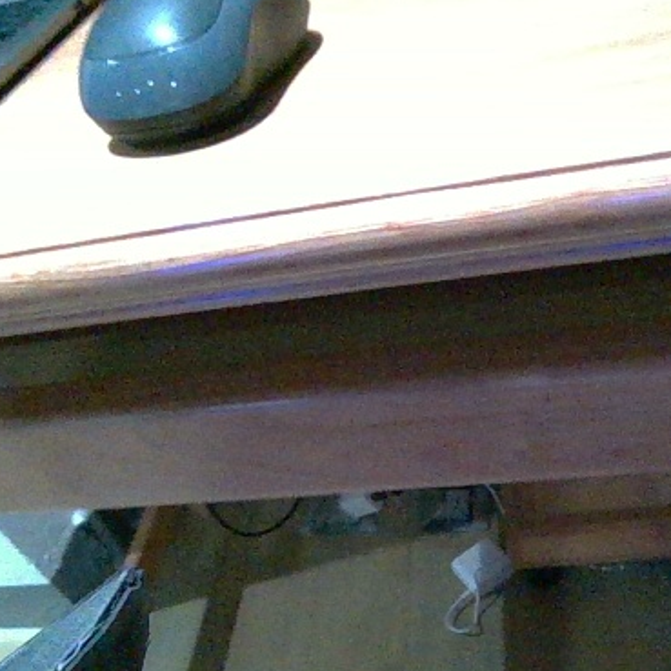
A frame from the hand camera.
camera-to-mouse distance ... 20.9 centimeters
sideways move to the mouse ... Left by 6.7 centimeters
